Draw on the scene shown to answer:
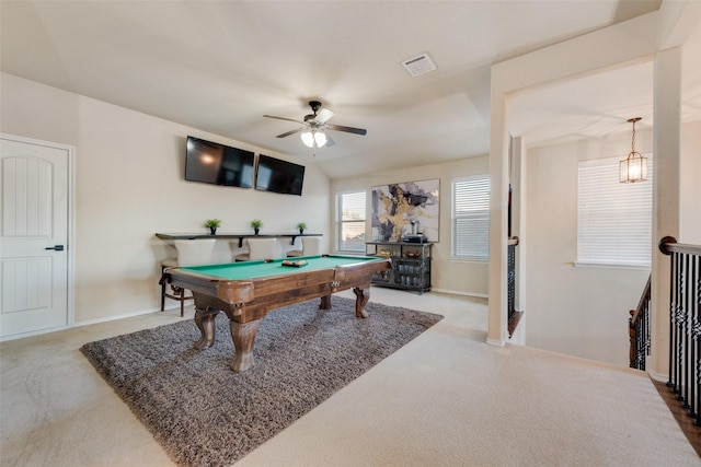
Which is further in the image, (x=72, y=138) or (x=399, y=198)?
(x=399, y=198)

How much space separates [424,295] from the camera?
190 inches

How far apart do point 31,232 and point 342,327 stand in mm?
3595

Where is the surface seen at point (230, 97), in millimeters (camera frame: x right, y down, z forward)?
(-1462, -1655, 3344)

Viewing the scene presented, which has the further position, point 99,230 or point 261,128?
point 261,128

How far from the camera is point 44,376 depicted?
2.15 m

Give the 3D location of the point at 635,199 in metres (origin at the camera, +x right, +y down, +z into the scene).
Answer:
(3.97, -0.47, 3.82)

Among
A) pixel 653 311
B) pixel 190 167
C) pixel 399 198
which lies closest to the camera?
pixel 653 311

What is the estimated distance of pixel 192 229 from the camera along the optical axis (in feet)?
14.1

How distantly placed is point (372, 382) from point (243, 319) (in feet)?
3.63

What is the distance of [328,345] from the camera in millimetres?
2688

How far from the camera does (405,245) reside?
5262 millimetres

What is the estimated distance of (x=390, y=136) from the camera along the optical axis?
15.1ft

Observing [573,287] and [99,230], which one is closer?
[99,230]

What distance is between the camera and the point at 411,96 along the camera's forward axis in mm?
3287

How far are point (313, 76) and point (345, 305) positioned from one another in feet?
9.82

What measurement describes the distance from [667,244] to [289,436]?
9.46 feet

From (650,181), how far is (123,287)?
7.27 metres

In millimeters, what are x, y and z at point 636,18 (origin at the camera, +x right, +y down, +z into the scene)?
(2190, -1650, 2098)

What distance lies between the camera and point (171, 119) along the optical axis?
13.1 ft

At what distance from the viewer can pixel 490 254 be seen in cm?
283

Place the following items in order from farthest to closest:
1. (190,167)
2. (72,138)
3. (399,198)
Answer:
(399,198) > (190,167) > (72,138)

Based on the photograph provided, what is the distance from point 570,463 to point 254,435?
1.62m
